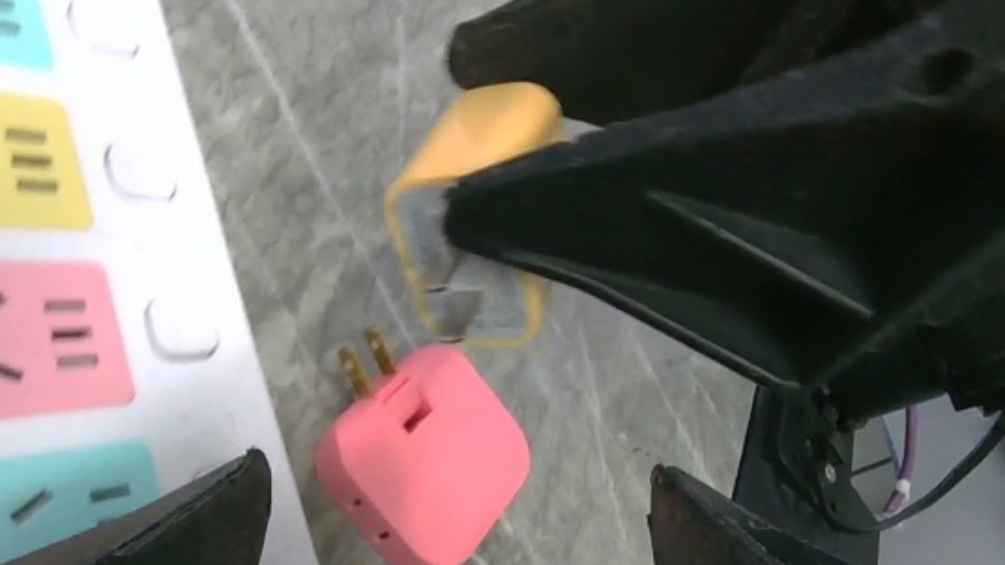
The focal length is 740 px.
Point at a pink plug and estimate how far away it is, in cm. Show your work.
Pixel: (423, 461)
Endpoints: (340, 355), (485, 534)
Size in pixels = √((485 − 340)² + (534 − 355)²) = 230 px
Real size ≈ 7.2 cm
Distance from the camera = focal length × real size ÷ size in pixels = 740 × 7.2 ÷ 230 = 23.2 cm
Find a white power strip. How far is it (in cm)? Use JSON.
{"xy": [73, 371], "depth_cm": 15.1}
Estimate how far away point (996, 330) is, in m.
0.35
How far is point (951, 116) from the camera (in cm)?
10.1
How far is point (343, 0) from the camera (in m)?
0.30
